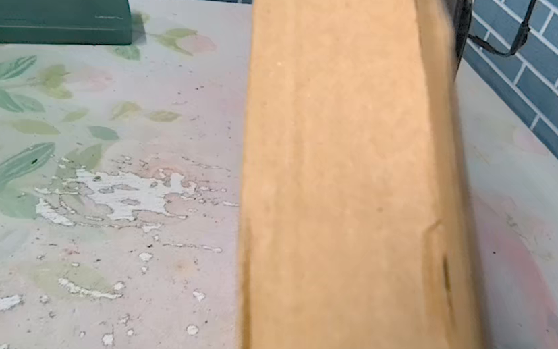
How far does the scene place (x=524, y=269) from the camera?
0.41 m

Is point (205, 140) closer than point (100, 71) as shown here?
Yes

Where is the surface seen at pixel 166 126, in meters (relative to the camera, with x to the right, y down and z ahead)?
(-0.102, -0.044, 0.455)

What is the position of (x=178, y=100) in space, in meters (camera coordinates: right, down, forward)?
(-0.098, -0.073, 0.487)

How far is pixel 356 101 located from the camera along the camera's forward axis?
0.277 ft

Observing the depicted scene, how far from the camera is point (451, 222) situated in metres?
0.07

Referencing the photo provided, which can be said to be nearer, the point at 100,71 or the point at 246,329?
the point at 246,329

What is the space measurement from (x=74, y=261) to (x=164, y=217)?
0.07 m

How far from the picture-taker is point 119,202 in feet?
1.27

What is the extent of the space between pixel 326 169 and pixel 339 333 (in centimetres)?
2.5

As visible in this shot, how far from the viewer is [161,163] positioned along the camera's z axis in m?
0.42

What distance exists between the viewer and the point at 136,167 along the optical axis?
1.366 ft

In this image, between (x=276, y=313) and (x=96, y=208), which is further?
(x=96, y=208)

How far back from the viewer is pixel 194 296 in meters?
0.34

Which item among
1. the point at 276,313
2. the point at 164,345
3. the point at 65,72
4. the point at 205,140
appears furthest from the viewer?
the point at 65,72

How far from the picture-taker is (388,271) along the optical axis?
0.07 metres

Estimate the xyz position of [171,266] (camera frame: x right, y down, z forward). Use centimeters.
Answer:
(-7.2, 5.9, 35.7)

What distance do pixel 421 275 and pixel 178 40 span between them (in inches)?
21.25

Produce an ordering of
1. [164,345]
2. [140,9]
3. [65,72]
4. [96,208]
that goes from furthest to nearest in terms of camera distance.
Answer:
[140,9] → [65,72] → [96,208] → [164,345]

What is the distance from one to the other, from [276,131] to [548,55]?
0.62 metres

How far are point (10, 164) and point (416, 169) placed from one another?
394 millimetres

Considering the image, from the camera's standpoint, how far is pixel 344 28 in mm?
92

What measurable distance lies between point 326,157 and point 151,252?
0.30 meters
